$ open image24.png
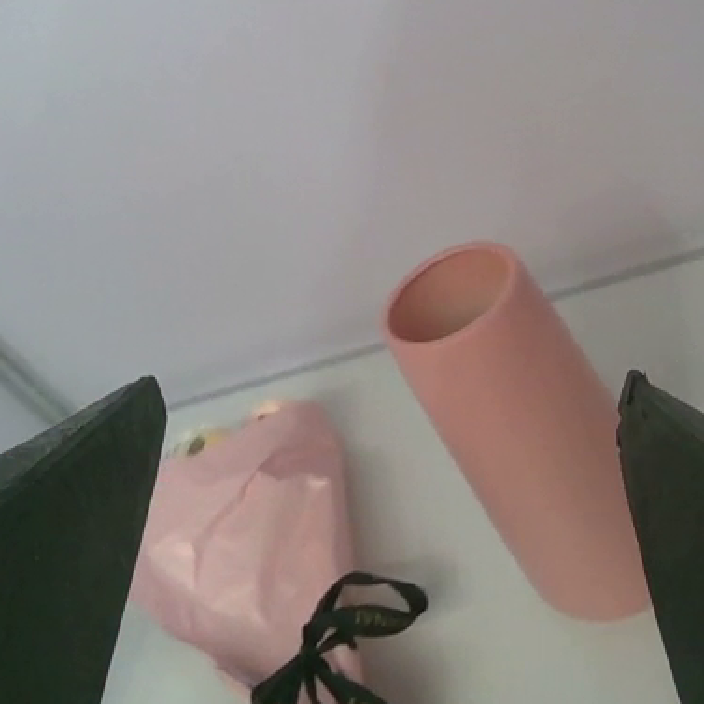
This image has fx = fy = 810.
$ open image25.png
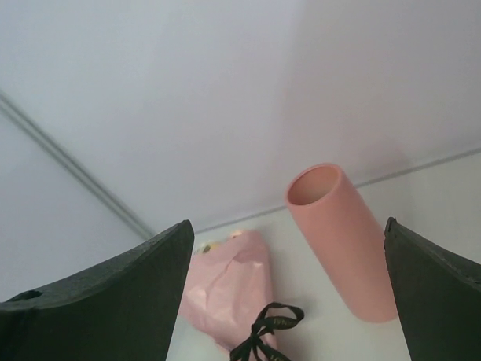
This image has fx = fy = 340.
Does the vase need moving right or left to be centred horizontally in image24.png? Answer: left
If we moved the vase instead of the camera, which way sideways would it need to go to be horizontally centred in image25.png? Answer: left
